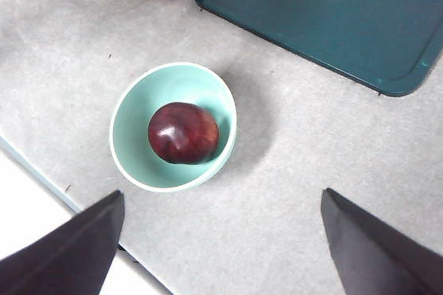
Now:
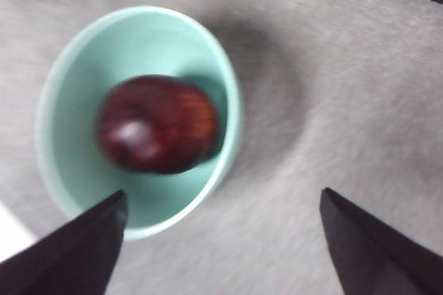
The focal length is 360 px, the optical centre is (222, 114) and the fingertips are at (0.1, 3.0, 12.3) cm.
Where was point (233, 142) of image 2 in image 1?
[231, 145]
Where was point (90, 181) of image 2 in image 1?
[134, 162]
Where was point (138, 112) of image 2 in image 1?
[178, 121]
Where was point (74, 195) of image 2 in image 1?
[125, 168]
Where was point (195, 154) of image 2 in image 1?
[206, 151]
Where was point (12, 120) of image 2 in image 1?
[61, 131]
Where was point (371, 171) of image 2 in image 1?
[309, 168]
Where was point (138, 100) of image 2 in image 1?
[178, 114]
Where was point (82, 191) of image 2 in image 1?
[130, 167]
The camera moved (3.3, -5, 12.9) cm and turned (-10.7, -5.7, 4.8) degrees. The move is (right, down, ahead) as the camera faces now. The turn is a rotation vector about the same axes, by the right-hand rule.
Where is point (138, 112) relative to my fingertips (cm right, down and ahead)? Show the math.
Same point in image 1: (178, 121)
Lens distortion: small
With the camera's turn undone = (178, 121) rotated by (10.7, 5.7, -4.8) degrees = (212, 56)
Shift in x = 212 - 138 = 74 px
Pixels from centre = 212 - 222 = -10 px
Depth = (focal length × move right - pixels from centre × move ahead) / shift = (360 × 3.3 - (-10) × 12.9) / 74 = (1188 - (-129)) / 74 = 1317 / 74 = 17.8 cm
Right of the camera = (x - centre x) × depth / focal length = (138 - 222) × 17.8 / 360 = -4.2 cm
Down from the camera = (y - centre y) × depth / focal length = (112 - 114) × 17.8 / 360 = -0.1 cm
From the fingertips = (right, down, depth) - fingertips = (-4.2, -0.1, 17.8) - (0.1, 3.0, 12.3) = (-4.3, -3.1, 5.5) cm
Would closing now pinch that exact spot? no
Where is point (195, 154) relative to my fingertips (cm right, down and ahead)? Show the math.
Same point in image 1: (206, 151)
Lens distortion: small
With the camera's turn undone = (206, 151) rotated by (10.7, 5.7, -4.8) degrees = (242, 83)
Shift in y = 83 - 154 = -71 px
Pixels from centre = 83 - 114 = -31 px
Depth = (focal length × move down - pixels from centre × move ahead) / shift = (360 × (-5) - (-31) × 12.9) / (-71) = (-1800 - (-399.9)) / (-71) = -1400.1 / (-71) = 19.7 cm
Right of the camera = (x - centre x) × depth / focal length = (195 - 222) × 19.7 / 360 = -1.5 cm
Down from the camera = (y - centre y) × depth / focal length = (154 - 114) × 19.7 / 360 = 2.2 cm
From the fingertips = (right, down, depth) - fingertips = (-1.5, 2.2, 19.7) - (0.1, 3.0, 12.3) = (-1.6, -0.8, 7.4) cm
Would closing now pinch that exact spot? no
